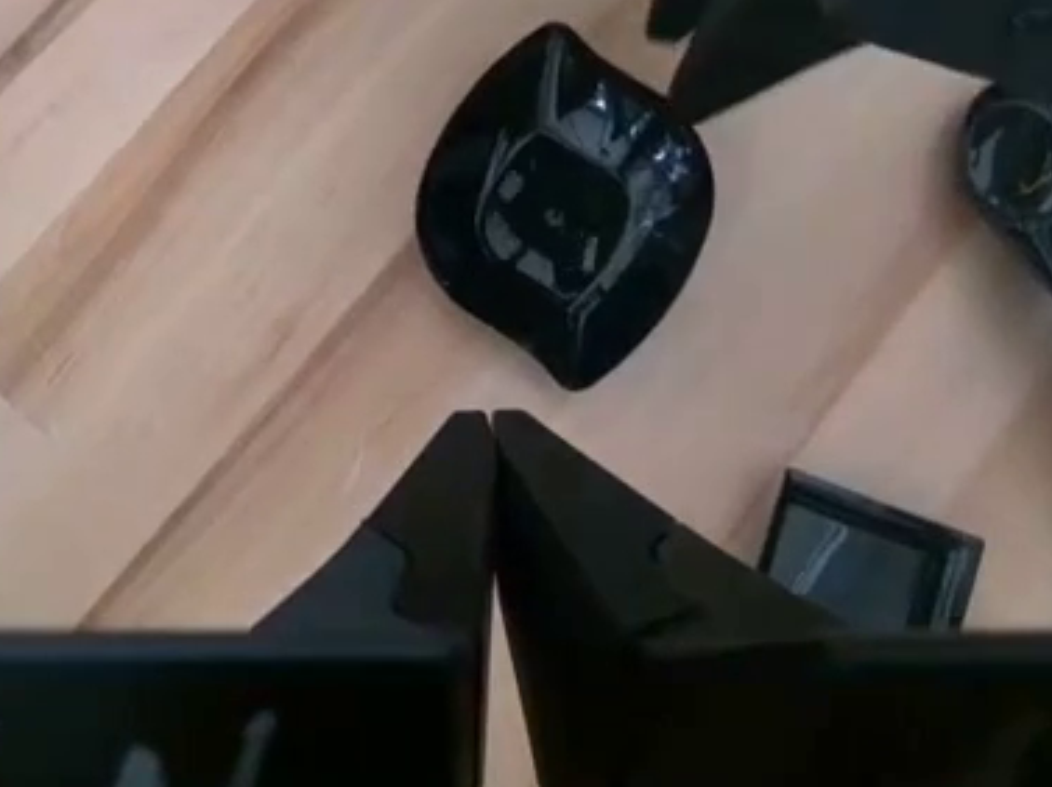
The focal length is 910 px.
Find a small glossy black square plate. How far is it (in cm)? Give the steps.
Position in the image: (860, 556)
Edge pixels: (770, 527), (966, 600)
Apparent span = √((966 - 770)² + (600 - 527)²) = 209 px
Actual span ≈ 6.0 cm
Depth = focal length · actual span / apparent span = 910 · 6.0 / 209 = 26.1 cm
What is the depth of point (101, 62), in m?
0.303
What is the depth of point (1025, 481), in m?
0.284
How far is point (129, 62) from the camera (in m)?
0.303
